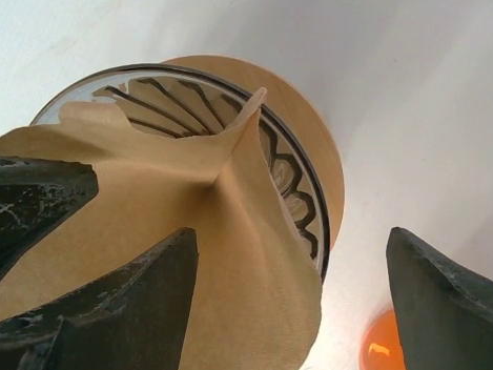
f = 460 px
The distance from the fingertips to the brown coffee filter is one inch.
